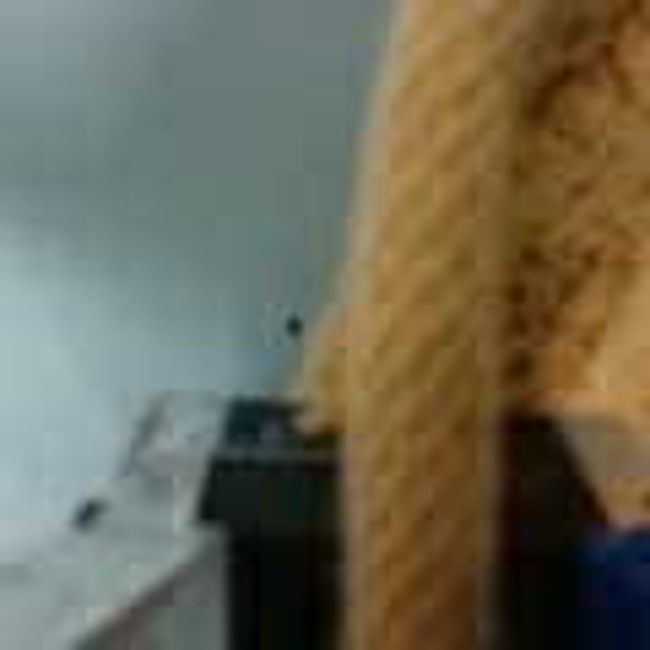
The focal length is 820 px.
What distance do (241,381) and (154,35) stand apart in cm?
5.0

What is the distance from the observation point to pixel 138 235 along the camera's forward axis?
11.7 centimetres

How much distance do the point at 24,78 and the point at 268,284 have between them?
0.042 m

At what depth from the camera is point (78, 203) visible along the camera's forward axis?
0.382 ft

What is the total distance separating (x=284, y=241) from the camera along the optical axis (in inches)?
4.68

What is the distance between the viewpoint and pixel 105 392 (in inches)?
4.99

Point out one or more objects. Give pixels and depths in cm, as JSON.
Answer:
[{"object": "bare worktop", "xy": [165, 203], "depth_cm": 11.5}]

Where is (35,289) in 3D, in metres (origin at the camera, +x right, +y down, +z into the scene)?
(-0.047, -0.009, 0.123)

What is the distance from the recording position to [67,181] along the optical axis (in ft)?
0.380

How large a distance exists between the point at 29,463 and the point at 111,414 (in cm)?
1.7

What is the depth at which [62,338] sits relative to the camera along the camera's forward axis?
124 mm

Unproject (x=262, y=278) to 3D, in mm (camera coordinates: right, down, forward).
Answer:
(-13, -11, 121)

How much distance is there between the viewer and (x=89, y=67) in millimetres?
110

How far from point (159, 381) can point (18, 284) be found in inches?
0.98

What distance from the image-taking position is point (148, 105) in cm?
11.1
